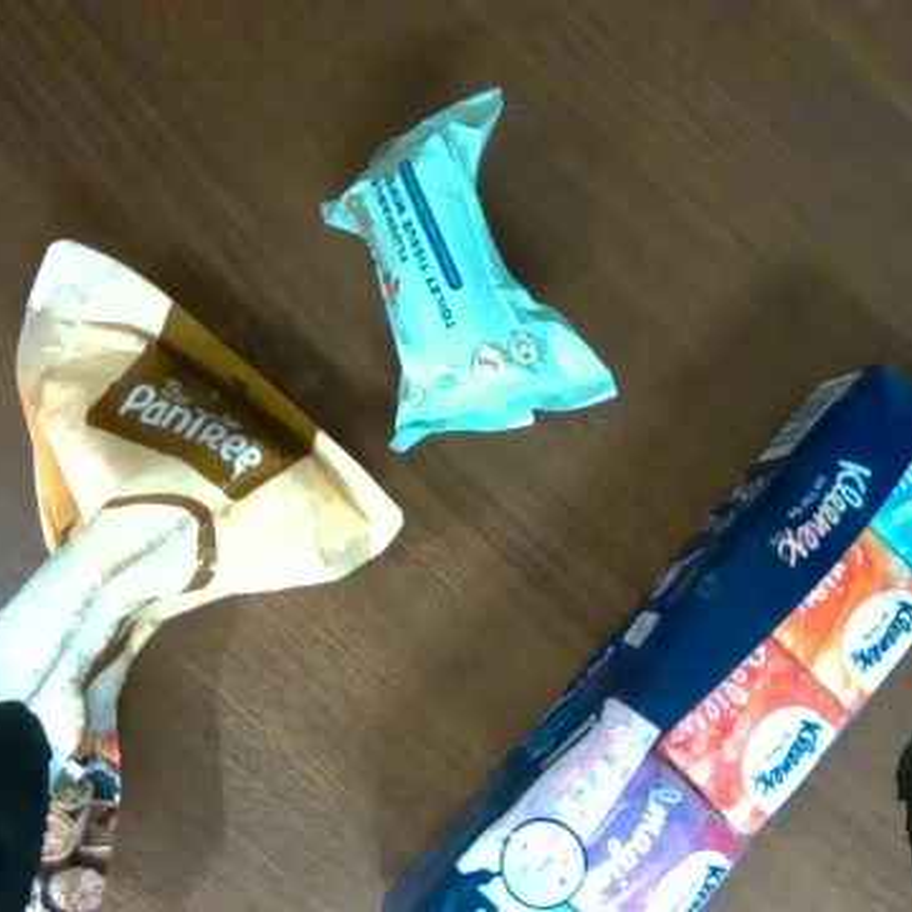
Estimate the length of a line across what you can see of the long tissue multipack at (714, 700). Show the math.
Real size ≈ 7.7 cm
Opposite edges: (627, 627), (805, 777)
Size in pixels = √((805 - 627)² + (777 - 627)²) = 233 px
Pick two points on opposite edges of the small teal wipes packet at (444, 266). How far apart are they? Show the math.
Real size ≈ 11.0 cm
Opposite edges: (395, 140), (508, 427)
Size in pixels = √((508 - 395)² + (427 - 140)²) = 308 px
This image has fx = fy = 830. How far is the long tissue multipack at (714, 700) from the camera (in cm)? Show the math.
Distance from the camera = focal length × real size / size in pixels = 830 × 7.7 / 233 = 27.4 cm
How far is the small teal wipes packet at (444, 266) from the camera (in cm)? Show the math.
Distance from the camera = focal length × real size / size in pixels = 830 × 11.0 / 308 = 29.6 cm
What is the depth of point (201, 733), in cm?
30.2
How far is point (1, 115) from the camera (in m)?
0.313
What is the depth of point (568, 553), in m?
0.327
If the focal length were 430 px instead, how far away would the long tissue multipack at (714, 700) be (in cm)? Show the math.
Distance from the camera = focal length × real size / size in pixels = 430 × 7.7 / 233 = 14.2 cm
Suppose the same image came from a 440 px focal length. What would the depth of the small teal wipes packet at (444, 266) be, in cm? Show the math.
Distance from the camera = focal length × real size / size in pixels = 440 × 11.0 / 308 = 15.7 cm
